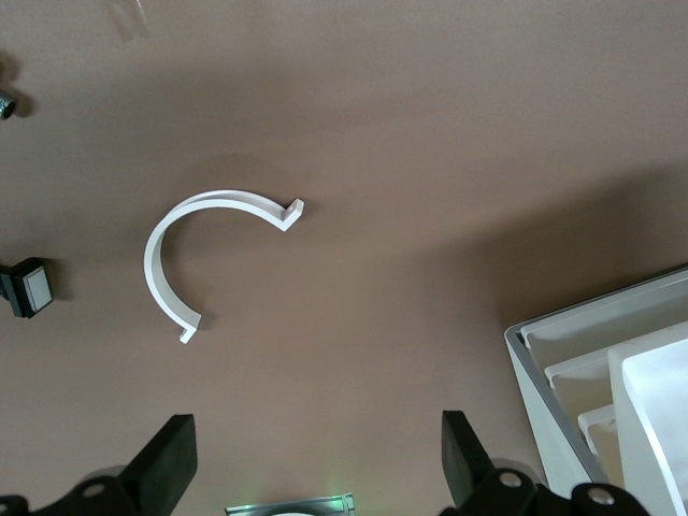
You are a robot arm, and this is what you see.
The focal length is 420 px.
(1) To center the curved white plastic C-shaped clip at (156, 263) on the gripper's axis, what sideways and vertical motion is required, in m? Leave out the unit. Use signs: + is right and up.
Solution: [-0.175, 0.040]
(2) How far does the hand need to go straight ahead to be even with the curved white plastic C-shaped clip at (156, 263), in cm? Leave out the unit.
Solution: 24.1
